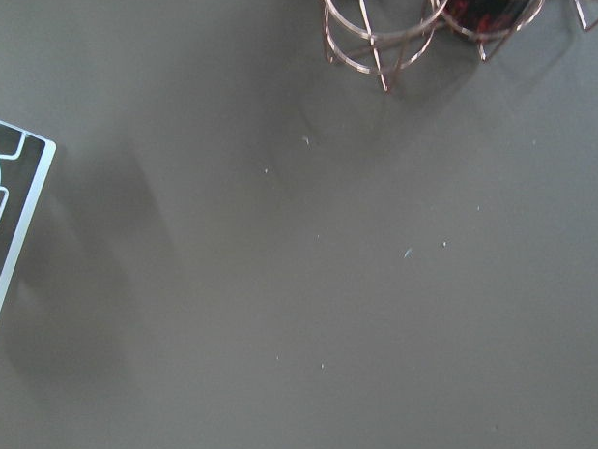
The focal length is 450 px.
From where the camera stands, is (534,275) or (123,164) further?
(123,164)

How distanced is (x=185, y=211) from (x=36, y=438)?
0.261 m

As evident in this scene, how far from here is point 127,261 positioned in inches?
16.32

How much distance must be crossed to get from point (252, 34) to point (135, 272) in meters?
0.240

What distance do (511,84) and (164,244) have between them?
336 mm

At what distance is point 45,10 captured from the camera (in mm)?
418

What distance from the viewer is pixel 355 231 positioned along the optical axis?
399 millimetres

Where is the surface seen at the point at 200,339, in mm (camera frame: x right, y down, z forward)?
(-90, 105, 409)

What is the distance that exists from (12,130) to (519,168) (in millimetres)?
451

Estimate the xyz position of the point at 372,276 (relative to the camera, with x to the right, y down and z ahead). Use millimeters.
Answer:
(65, 46, 397)

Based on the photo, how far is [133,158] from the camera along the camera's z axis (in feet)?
1.358

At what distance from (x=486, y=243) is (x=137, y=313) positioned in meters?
0.319

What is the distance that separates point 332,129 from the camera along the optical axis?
1.311 feet

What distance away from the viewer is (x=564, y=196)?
0.385 m

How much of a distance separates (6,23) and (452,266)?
468 mm

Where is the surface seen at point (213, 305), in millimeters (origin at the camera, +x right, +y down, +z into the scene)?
(-78, 74, 408)

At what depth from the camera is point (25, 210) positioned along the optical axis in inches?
16.38

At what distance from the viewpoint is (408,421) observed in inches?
15.57

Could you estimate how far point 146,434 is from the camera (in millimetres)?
413
